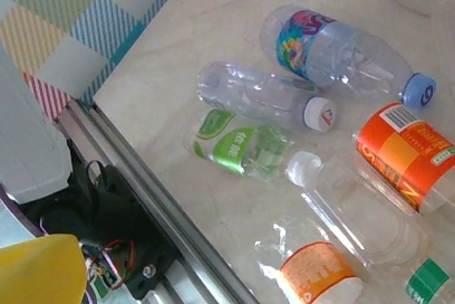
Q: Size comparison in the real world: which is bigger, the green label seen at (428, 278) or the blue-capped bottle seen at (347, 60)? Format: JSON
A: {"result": "blue-capped bottle"}
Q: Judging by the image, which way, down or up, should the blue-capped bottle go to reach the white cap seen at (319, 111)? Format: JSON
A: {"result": "down"}
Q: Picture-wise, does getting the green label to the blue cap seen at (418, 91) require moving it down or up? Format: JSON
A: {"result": "up"}
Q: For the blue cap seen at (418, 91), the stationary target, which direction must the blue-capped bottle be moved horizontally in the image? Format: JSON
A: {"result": "right"}
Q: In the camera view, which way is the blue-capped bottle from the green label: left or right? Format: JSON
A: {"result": "left"}
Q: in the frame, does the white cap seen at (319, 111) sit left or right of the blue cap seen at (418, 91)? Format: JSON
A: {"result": "left"}
